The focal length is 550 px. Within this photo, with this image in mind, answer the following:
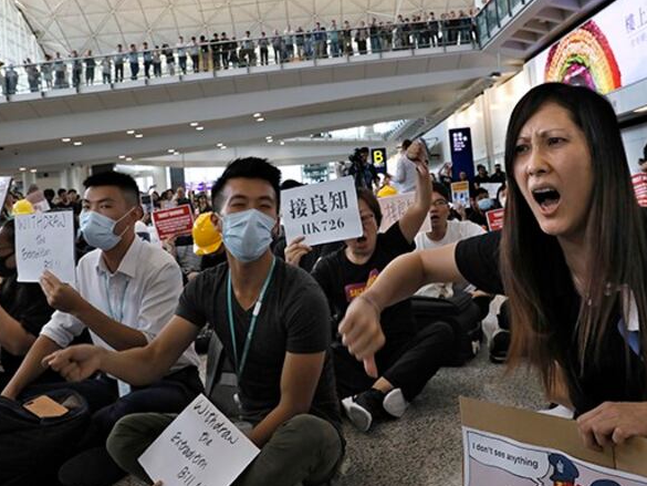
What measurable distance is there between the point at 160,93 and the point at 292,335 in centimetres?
1848

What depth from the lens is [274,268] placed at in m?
2.21

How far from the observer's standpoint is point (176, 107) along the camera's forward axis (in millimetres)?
19467

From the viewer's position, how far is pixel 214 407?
1.82 metres

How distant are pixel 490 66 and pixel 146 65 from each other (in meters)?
11.4

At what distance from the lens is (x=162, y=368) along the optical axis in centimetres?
225

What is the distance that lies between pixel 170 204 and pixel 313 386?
9.04 meters

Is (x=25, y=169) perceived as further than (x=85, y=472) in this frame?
Yes

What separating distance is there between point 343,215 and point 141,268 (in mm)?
1178

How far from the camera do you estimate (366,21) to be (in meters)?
30.2

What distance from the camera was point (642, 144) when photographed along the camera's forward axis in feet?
40.8

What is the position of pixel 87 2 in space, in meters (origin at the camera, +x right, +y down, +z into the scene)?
(-12.31, -12.59, 29.68)

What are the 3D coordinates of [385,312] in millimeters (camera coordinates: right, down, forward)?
(362, 406, 3186)

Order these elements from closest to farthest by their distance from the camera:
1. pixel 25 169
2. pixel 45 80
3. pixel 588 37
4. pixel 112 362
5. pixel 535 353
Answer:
pixel 535 353
pixel 112 362
pixel 588 37
pixel 45 80
pixel 25 169

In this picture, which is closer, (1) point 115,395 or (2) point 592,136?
(2) point 592,136

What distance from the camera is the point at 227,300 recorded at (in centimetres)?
222

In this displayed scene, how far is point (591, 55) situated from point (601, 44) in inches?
23.5

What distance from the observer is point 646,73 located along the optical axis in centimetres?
1124

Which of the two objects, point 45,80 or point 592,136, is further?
point 45,80

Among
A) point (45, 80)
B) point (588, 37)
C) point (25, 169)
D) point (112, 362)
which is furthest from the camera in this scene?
point (25, 169)

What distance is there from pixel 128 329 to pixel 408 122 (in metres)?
28.6

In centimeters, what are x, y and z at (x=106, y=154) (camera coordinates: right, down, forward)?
(-862, -353, 2252)

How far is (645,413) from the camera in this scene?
3.52ft
